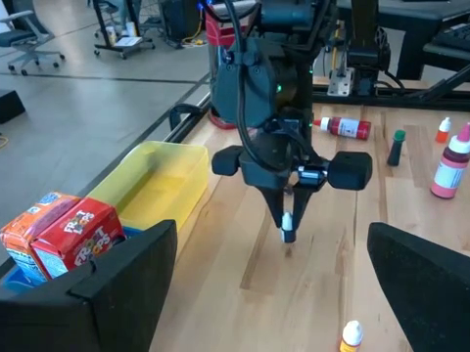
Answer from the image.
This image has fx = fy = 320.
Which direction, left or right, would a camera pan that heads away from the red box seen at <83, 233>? Right
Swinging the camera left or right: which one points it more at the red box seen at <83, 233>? Left
